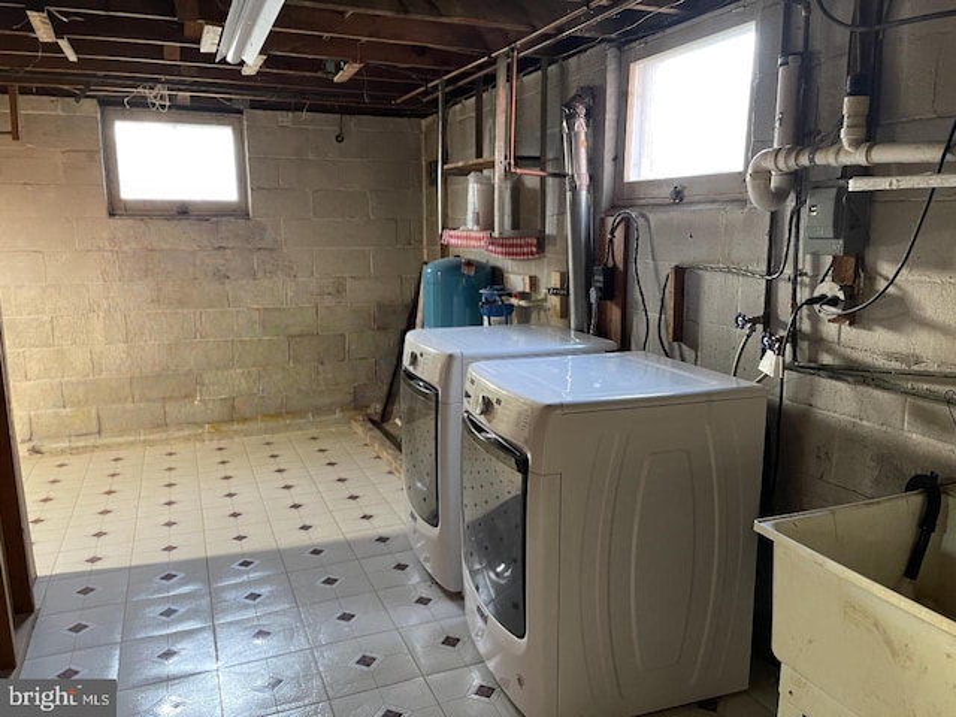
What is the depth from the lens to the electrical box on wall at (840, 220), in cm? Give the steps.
Edges: (836, 184), (836, 256)
Physical span across the view ≈ 20.4 cm
Span in the image = 256 - 184 = 72 px
Focal length ≈ 700 px
Distance = focal length × physical span / span in the image = 700 × 20.4 / 72 = 198.3 cm
